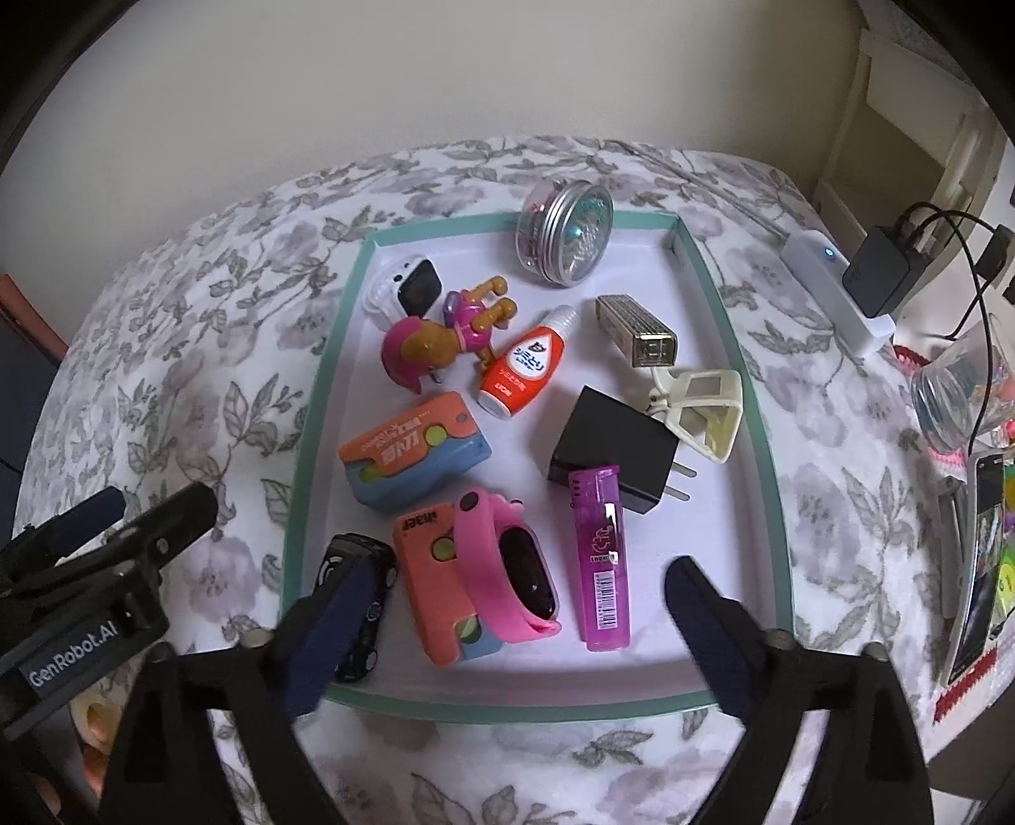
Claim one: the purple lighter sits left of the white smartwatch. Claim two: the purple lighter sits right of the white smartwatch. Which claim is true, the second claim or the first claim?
the second claim
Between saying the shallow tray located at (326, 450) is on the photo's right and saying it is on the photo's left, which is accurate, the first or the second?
the second
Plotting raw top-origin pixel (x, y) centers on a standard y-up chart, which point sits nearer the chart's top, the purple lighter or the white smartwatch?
the purple lighter
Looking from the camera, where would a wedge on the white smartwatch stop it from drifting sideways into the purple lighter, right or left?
right
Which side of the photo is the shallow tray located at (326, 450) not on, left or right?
right
